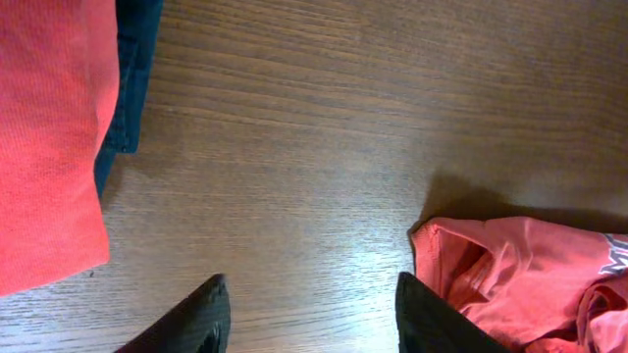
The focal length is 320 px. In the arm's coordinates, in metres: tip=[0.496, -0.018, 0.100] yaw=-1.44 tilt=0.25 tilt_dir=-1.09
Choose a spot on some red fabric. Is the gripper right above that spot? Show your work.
Red fabric: at (60, 74)
Going straight down, the gripper lands at: (270, 169)
Offset right in the image ~ -0.065 m
Offset up in the image ~ 0.061 m
Image right, in the arm's axes = (cos(yaw), sin(yaw)) = (cos(-1.44), sin(-1.44)) = (0.130, -0.991)
Image up, in the arm's axes = (-sin(yaw), cos(yaw)) = (0.991, 0.130)
Move = offset right * image right + offset up * image up = -0.065 * (0.130, -0.991) + 0.061 * (0.991, 0.130) = (0.052, 0.072) m
Target = tip + move = (0.496, -0.018) + (0.052, 0.072) = (0.548, 0.054) m
Distance to move = sqrt(0.052**2 + 0.072**2) = 0.089 m
Lined up (within 0.02 m)? 0.089 >= 0.02, so no
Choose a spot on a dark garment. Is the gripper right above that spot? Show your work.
Dark garment: at (131, 35)
Going straight down, the gripper lands at: (270, 169)
Offset right in the image ~ -0.058 m
Offset up in the image ~ 0.073 m
Image right, in the arm's axes = (cos(yaw), sin(yaw)) = (cos(-1.44), sin(-1.44)) = (0.130, -0.991)
Image up, in the arm's axes = (-sin(yaw), cos(yaw)) = (0.991, 0.130)
Move = offset right * image right + offset up * image up = -0.058 * (0.130, -0.991) + 0.073 * (0.991, 0.130) = (0.065, 0.067) m
Target = tip + move = (0.496, -0.018) + (0.065, 0.067) = (0.561, 0.049) m
Distance to move = sqrt(0.065**2 + 0.067**2) = 0.093 m
Lined up (within 0.02 m)? 0.093 >= 0.02, so no
